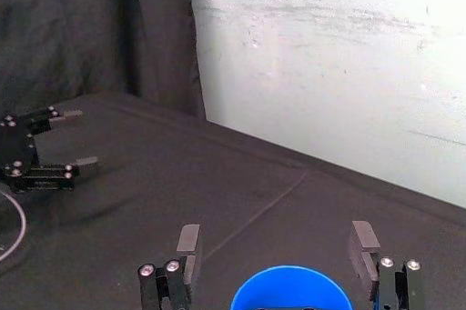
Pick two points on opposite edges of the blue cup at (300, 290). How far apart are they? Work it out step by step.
Physical size ≈ 5.9 cm
Opposite edges: (237, 290), (343, 290)
Apparent size = 343 - 237 = 106 px
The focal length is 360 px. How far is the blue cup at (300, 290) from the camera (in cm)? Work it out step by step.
Distance = focal length × physical size / apparent size = 360 × 5.9 / 106 = 20.0 cm
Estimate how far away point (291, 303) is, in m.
0.22
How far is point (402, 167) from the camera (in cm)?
71.1
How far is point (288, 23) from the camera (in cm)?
76.9
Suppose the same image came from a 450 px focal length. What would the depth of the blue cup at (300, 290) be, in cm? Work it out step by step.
Distance = focal length × physical size / apparent size = 450 × 5.9 / 106 = 25.0 cm
